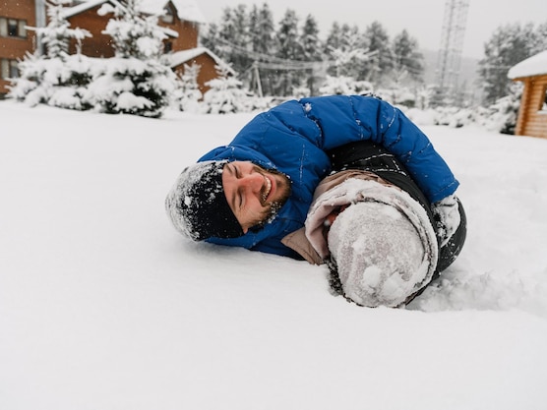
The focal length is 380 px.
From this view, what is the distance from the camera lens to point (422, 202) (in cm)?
142

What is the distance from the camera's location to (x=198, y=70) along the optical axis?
22.9m

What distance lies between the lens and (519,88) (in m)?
10.6

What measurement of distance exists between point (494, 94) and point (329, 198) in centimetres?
3494

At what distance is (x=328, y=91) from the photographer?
43.9ft

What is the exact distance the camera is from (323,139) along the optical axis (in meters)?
1.70

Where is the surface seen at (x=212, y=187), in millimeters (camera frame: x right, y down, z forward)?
(-201, -58, 1221)

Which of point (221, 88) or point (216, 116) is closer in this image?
point (216, 116)

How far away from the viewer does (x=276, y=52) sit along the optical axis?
3445 cm

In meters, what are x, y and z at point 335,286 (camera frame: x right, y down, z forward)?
(0.19, 0.25, 1.16)

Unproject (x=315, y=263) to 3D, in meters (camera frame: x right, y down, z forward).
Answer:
(0.15, 0.21, 1.34)

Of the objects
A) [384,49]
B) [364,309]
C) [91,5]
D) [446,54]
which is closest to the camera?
[364,309]

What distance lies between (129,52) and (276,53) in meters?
28.2

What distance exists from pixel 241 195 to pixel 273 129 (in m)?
0.47

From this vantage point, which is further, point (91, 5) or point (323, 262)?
point (91, 5)

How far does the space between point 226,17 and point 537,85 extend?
31.1m

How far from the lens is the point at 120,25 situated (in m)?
8.31

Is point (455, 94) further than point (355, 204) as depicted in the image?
Yes

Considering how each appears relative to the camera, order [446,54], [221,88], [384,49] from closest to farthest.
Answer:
1. [221,88]
2. [446,54]
3. [384,49]

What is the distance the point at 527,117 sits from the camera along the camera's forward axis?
939cm

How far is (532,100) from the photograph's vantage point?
30.2ft

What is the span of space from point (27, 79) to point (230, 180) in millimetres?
16407

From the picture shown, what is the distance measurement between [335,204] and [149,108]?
7.83m
